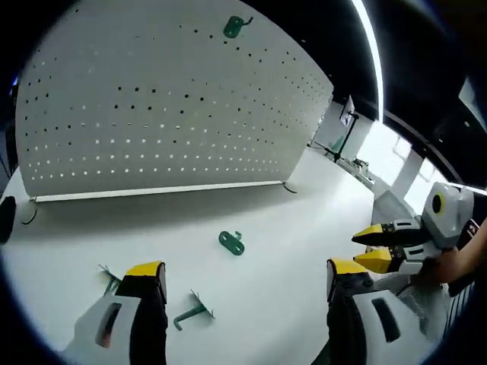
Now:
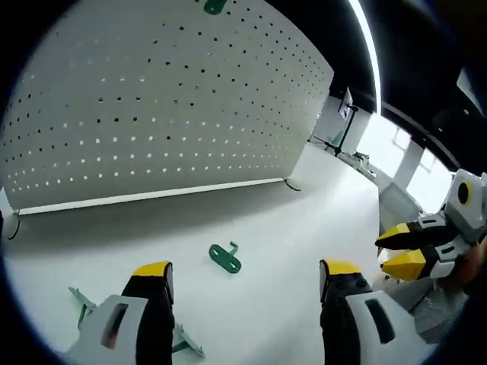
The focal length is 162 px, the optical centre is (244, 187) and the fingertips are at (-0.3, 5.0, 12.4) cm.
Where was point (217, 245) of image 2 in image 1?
[226, 232]
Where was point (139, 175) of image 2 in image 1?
[147, 172]
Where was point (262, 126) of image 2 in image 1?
[260, 133]
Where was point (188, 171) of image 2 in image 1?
[190, 171]
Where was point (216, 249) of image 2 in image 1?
[225, 235]
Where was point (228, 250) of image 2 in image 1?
[234, 236]
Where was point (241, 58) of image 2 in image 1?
[245, 74]
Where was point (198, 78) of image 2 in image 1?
[204, 91]
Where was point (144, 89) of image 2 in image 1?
[155, 99]
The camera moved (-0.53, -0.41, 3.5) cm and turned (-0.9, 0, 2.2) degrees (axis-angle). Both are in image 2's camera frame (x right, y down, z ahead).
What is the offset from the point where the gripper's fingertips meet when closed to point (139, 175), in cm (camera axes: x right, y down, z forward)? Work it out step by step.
Match in image 1: (147, 172)
Lens distortion: too large to triangulate
Estimated depth ≈ 20.0 cm
Right of the camera ≈ -15.4 cm
Down from the camera ≈ -1.8 cm
From the fingertips = (right, down, depth) − fingertips = (-15.4, -1.8, 20.0) − (-0.3, 5.0, 12.4) = (-15.1, -6.8, 7.6) cm
If I closed now, would that point be between the fingertips? no
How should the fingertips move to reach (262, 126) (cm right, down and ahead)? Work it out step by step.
Match in image 1: (260, 133)
Lens distortion: small
Corrected for the turn = (260, 133) rotated by (0.9, 0, -2.2) degrees = (258, 130)
Disparity in x = 258 − 262 = -4 px, too small to triangulate
Estimated depth ≈ 29.5 cm
Right of the camera ≈ 3.3 cm
Down from the camera ≈ -11.8 cm
From the fingertips = (right, down, depth) − fingertips = (3.3, -11.8, 29.5) − (-0.3, 5.0, 12.4) = (3.6, -16.8, 17.1) cm
If I closed now, would that point be between the fingertips? no
